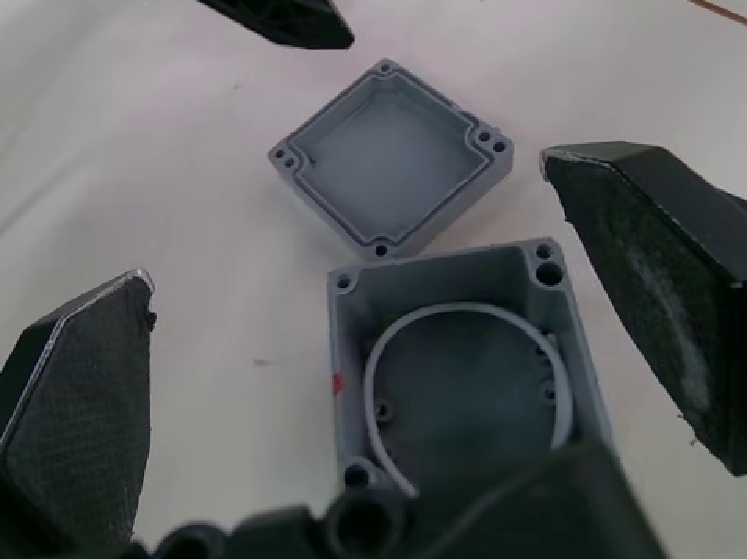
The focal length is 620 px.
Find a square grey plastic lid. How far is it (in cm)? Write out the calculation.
Position in the image: (390, 160)
Endpoints: (324, 218), (454, 105)
Apparent span = √((454 − 324)² + (218 − 105)²) = 172 px
True span ≈ 7.1 cm
Distance = focal length × true span ÷ apparent span = 620 × 7.1 ÷ 172 = 25.6 cm
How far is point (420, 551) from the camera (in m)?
0.044
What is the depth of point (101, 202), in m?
0.292
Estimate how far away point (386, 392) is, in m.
0.179
